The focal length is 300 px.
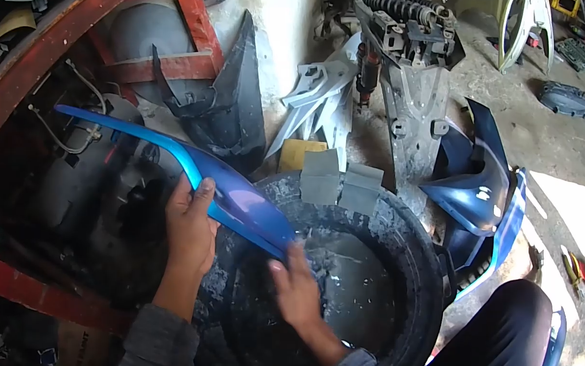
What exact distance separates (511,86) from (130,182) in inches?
61.23

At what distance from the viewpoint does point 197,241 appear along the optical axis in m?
0.321

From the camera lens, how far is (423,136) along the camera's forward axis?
0.668 metres

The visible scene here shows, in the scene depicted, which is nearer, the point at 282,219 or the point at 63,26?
the point at 63,26

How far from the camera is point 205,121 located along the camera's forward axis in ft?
2.619

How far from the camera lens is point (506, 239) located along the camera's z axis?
0.616m

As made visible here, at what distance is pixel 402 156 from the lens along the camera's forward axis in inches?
27.84

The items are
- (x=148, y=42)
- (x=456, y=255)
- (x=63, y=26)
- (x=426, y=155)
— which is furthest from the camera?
(x=148, y=42)

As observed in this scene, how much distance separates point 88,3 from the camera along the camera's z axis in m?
0.325

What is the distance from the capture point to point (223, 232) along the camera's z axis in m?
0.558

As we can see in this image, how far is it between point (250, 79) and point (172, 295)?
1.961ft

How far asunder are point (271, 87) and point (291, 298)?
69.6 centimetres

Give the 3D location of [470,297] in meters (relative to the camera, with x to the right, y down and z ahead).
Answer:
(0.472, 0.297, 0.632)

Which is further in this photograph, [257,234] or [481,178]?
[481,178]

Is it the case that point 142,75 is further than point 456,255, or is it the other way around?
point 142,75

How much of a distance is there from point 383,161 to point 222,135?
20.07 inches

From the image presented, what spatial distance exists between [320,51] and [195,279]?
3.558 ft

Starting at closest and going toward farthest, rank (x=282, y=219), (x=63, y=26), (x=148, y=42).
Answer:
1. (x=63, y=26)
2. (x=282, y=219)
3. (x=148, y=42)

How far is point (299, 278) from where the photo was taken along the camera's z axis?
465 mm

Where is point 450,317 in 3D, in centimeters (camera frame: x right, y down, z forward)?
(40.8, 34.0, 62.0)

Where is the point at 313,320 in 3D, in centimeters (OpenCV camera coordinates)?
(3.2, 20.4, 40.6)

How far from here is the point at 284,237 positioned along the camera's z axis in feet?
1.678

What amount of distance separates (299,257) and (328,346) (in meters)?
0.166
